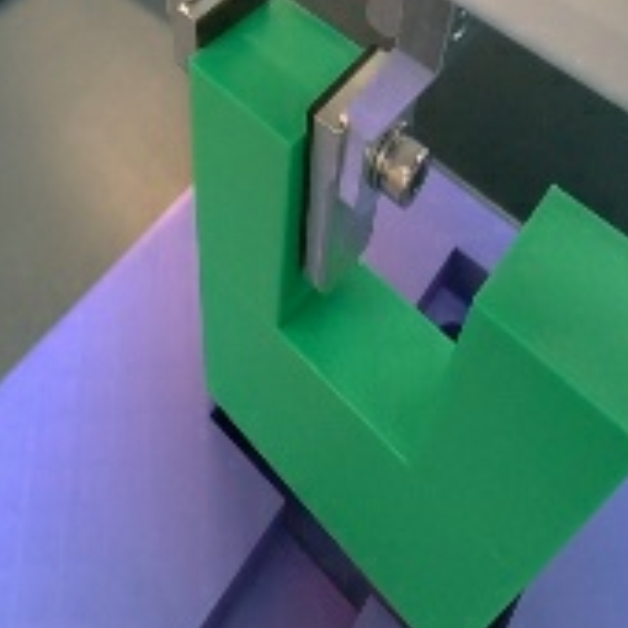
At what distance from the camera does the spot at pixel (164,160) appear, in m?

Seen from the camera, the spot at pixel (164,160) lies at a depth of 0.320 m.

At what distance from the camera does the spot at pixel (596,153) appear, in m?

Seen from the camera, the spot at pixel (596,153) lies at a depth of 0.297 m.

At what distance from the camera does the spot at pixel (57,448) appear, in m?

Seen from the camera, the spot at pixel (57,448) lies at a depth of 0.186 m.

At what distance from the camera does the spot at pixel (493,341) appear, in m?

Seen from the camera, the spot at pixel (493,341) lies at a depth of 0.102 m.

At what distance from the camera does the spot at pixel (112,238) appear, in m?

Seen from the camera, the spot at pixel (112,238) lies at a depth of 0.293 m.

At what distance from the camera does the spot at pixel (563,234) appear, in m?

Seen from the camera, the spot at pixel (563,234) lies at a depth of 0.110 m.

